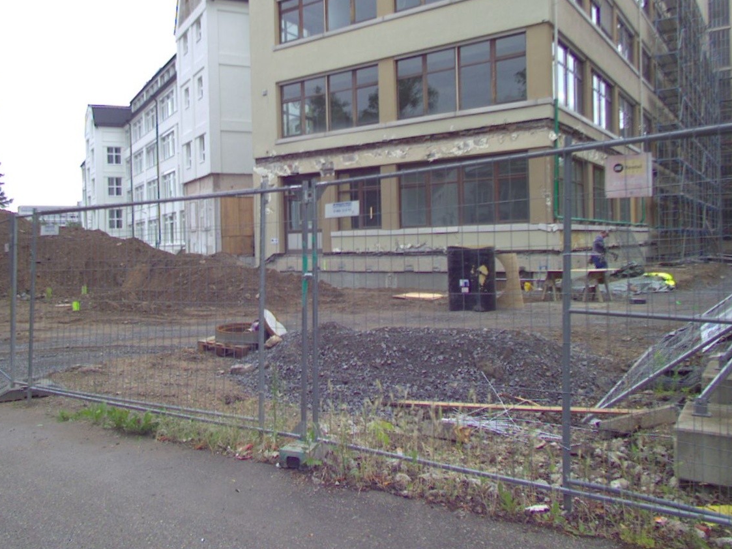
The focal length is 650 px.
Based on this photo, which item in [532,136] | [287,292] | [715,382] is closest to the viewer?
[715,382]

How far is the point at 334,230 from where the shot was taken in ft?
92.2

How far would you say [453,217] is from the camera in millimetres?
31712

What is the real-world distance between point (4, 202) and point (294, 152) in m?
59.5

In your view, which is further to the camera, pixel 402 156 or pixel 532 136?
pixel 402 156

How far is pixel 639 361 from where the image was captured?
8.73 meters

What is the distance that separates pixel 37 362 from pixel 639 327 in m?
10.0

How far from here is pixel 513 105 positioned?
945 inches

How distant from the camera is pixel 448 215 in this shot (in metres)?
31.8

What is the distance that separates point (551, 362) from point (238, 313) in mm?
9786

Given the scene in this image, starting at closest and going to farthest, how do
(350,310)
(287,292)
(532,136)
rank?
(350,310) < (287,292) < (532,136)

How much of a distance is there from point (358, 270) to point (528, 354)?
20.3m

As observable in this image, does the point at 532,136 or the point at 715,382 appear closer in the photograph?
the point at 715,382

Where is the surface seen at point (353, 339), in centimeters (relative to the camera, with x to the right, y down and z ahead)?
(-16, 75, 783)

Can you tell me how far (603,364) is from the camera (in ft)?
27.0

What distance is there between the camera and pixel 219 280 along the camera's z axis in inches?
712

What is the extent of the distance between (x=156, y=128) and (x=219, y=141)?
98.6 ft

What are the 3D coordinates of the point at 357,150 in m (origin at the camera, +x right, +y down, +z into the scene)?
(-0.39, -5.06, 27.43)

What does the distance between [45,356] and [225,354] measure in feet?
10.5

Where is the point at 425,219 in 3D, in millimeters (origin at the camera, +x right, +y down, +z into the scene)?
(2535, -2379, 29686)

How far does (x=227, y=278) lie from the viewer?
18239 millimetres

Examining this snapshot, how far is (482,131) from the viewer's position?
81.4 feet

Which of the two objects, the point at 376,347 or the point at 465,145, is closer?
the point at 376,347
